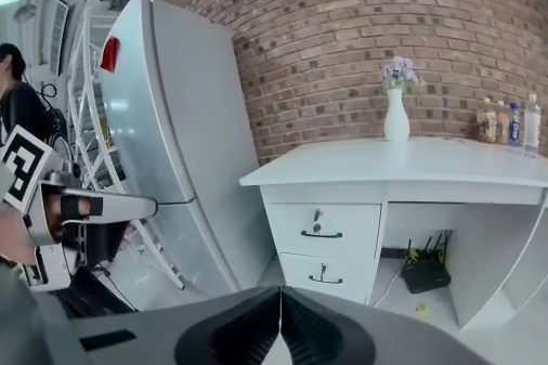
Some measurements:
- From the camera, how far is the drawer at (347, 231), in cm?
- 41.4 centimetres
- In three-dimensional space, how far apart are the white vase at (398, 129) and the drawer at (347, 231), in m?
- 0.477 metres
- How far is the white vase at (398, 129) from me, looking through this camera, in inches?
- 21.0 inches
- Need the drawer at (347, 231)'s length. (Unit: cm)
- 30.4 centimetres
